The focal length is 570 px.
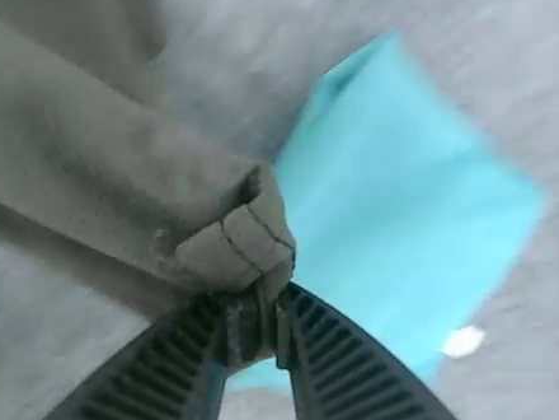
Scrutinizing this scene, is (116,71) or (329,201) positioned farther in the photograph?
(329,201)

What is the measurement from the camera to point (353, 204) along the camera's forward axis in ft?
0.93

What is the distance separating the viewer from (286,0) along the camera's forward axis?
0.27 metres

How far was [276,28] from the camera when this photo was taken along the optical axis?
27.3cm

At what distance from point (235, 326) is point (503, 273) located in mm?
248

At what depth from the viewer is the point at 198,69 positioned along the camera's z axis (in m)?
0.26

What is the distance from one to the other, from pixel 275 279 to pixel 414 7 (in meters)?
0.22

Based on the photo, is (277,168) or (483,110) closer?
(277,168)

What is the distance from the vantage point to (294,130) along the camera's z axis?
0.930 feet

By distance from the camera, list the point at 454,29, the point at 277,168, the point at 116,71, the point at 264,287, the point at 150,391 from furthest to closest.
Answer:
the point at 454,29 > the point at 277,168 > the point at 116,71 > the point at 264,287 > the point at 150,391

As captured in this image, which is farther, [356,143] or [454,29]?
[454,29]

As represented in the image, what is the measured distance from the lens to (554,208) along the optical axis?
1.208ft

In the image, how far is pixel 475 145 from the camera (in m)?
0.32

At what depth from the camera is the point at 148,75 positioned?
0.822 feet

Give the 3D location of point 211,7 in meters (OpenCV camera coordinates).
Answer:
(-0.031, -0.092, 0.259)

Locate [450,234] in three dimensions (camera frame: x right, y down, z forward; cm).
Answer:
(9.3, 1.4, 30.9)

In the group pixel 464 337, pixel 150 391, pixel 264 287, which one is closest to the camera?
pixel 150 391

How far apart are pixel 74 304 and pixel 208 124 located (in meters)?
0.10

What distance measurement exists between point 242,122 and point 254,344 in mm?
162

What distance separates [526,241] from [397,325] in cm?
12.0

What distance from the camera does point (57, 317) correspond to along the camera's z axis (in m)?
0.26

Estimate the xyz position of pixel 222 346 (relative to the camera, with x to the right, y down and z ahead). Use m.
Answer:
(-0.011, 0.027, 0.115)

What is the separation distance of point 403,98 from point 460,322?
13.1 cm
